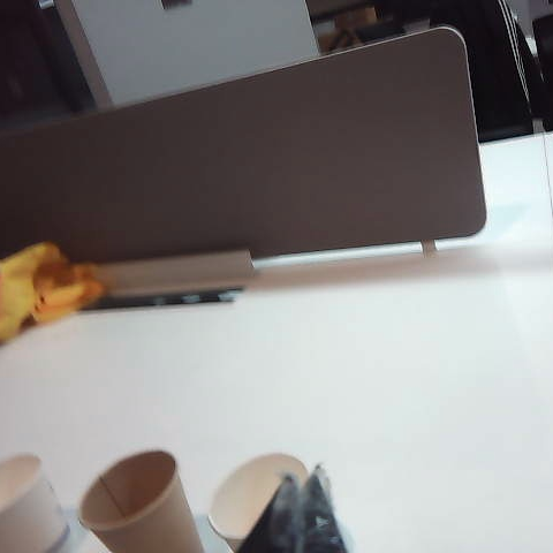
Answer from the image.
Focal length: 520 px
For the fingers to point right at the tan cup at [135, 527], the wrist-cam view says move down.
